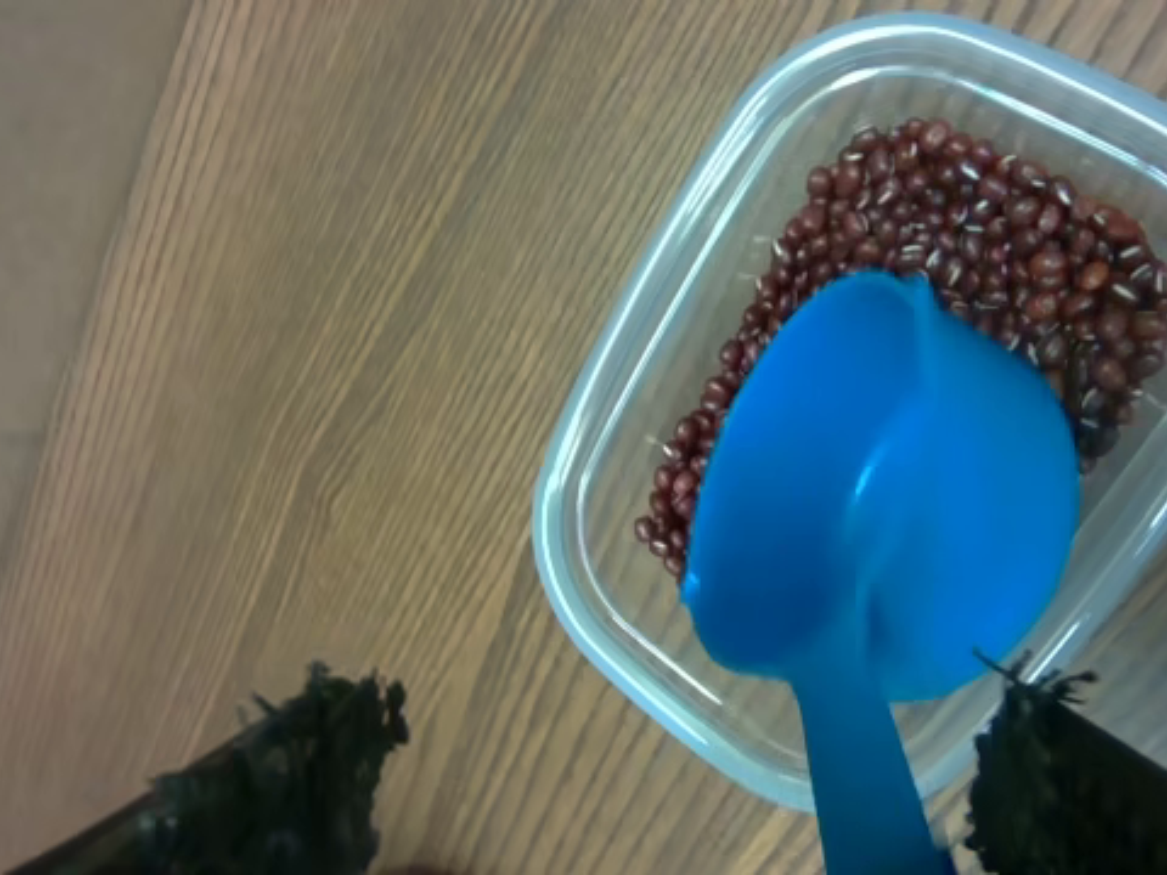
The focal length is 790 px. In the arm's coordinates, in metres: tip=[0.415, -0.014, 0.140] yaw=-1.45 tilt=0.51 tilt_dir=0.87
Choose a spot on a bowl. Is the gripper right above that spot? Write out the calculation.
Bowl: at (891, 69)
Going straight down, the gripper lands at: (874, 523)
Gap right in the picture ≈ 0.011 m
Gap up in the picture ≈ 0.105 m
Picture right, in the arm's axes = (cos(yaw), sin(yaw)) = (cos(-1.45), sin(-1.45)) = (0.121, -0.993)
Picture up, in the arm's axes = (-sin(yaw), cos(yaw)) = (0.993, 0.121)
Move = gap right * picture right + gap up * picture up = 0.011 * (0.121, -0.993) + 0.105 * (0.993, 0.121) = (0.106, 0.002) m
Goal = tip + move = (0.415, -0.014) + (0.106, 0.002) = (0.521, -0.012) m
Distance to move = sqrt(0.106^2 + 0.002^2) = 0.106 m
Lined up (within 0.02 m)? 0.106 >= 0.02, so no
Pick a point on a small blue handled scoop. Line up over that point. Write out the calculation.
Small blue handled scoop: at (886, 514)
Going straight down, the gripper lands at: (874, 523)
Gap right in the picture ≈ 0.017 m
Gap up in the picture ≈ 0.020 m
Picture right, in the arm's axes = (cos(yaw), sin(yaw)) = (cos(-1.45), sin(-1.45)) = (0.121, -0.993)
Picture up, in the arm's axes = (-sin(yaw), cos(yaw)) = (0.993, 0.121)
Move = gap right * picture right + gap up * picture up = 0.017 * (0.121, -0.993) + 0.020 * (0.993, 0.121) = (0.022, -0.014) m
Goal = tip + move = (0.415, -0.014) + (0.022, -0.014) = (0.437, -0.028) m
Distance to move = sqrt(0.022^2 + (-0.014)^2) = 0.026 m
Lined up already (within 0.02 m)? 0.026 >= 0.02, so no
